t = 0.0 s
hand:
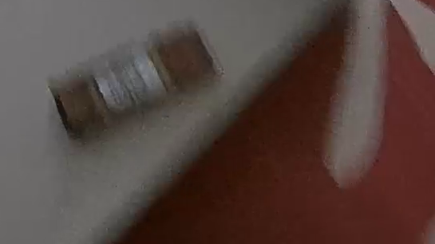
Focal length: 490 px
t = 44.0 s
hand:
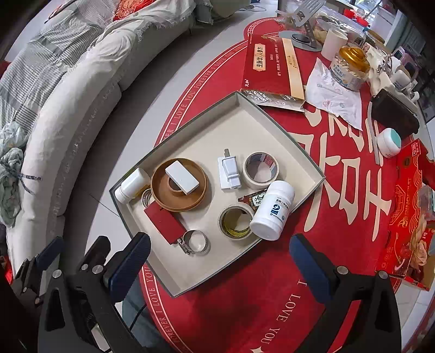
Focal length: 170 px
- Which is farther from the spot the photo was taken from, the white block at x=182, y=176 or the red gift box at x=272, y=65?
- The red gift box
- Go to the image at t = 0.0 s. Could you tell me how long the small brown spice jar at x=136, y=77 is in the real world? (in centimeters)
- 6.6 cm
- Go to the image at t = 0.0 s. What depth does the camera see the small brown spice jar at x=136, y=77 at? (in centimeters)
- 19.3 cm
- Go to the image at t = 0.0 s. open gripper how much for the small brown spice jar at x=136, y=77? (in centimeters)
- 2.8 cm
